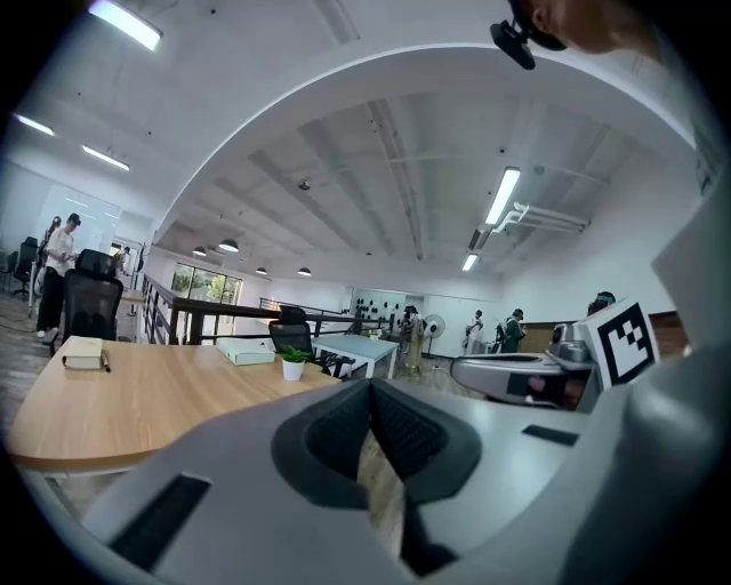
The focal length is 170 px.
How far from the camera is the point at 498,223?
2170 millimetres

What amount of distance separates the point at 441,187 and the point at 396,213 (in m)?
1.33

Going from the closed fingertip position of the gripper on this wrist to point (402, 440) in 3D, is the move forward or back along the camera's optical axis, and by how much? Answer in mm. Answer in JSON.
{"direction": "back", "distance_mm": 44}

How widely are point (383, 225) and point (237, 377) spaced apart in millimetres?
4628

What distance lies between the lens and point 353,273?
20.346 ft

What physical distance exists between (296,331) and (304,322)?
0.499 ft

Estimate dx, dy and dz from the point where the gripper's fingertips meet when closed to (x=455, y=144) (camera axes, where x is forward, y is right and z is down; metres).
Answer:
(1.579, 1.181, -2.016)

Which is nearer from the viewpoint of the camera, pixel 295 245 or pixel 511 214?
pixel 511 214

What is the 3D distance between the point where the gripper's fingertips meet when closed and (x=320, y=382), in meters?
0.79

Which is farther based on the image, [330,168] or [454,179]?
[330,168]

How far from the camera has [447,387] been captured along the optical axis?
2663 millimetres

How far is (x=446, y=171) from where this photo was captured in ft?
7.23

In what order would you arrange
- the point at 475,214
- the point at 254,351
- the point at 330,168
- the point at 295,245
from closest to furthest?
the point at 254,351 → the point at 330,168 → the point at 475,214 → the point at 295,245

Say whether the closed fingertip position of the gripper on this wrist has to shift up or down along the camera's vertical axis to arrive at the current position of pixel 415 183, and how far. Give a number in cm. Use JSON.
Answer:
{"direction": "up", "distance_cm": 187.2}

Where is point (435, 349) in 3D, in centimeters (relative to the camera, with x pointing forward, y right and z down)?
(508.5, 224.7, 177.1)

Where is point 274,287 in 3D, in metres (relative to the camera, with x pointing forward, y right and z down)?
(6.536, -3.662, -0.242)

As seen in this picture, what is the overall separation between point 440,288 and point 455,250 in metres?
1.31

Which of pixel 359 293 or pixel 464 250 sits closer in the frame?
pixel 464 250

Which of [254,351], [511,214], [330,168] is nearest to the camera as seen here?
[254,351]

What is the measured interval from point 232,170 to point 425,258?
593.7 cm

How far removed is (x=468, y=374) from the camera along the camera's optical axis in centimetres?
11.8

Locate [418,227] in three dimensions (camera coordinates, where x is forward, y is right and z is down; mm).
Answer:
(3818, 1270, -1545)

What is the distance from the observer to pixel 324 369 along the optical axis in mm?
1441

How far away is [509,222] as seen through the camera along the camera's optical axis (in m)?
1.93

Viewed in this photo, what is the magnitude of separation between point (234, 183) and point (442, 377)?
641.0 cm

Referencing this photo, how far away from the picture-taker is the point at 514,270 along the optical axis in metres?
3.97

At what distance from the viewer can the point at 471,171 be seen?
2.03 meters
